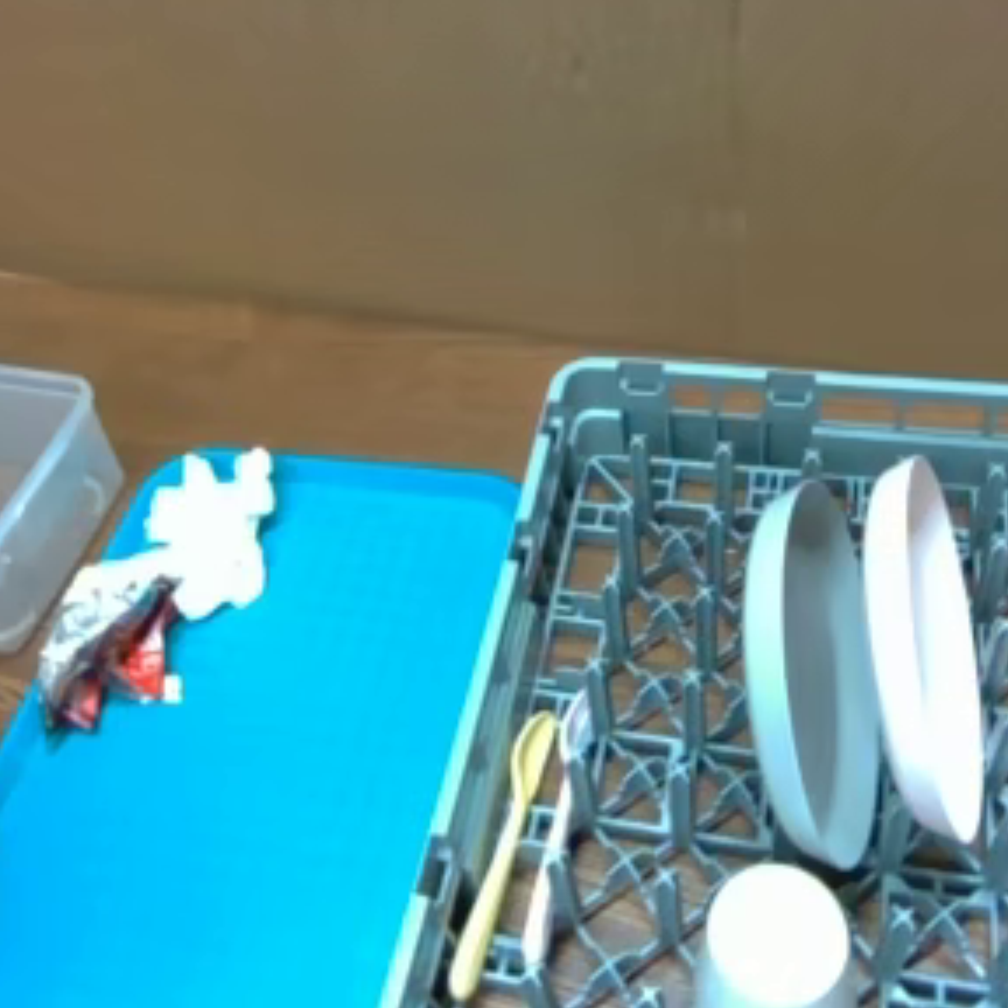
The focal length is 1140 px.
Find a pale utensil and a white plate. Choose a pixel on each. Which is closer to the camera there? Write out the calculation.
Pale utensil: pixel (533, 743), depth ≈ 63.3 cm
White plate: pixel (796, 743), depth ≈ 49.5 cm
Compare the depths: 49.5 < 63.3
Answer: white plate
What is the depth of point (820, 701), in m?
0.561
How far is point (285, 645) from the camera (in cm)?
74.5
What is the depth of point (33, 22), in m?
0.851
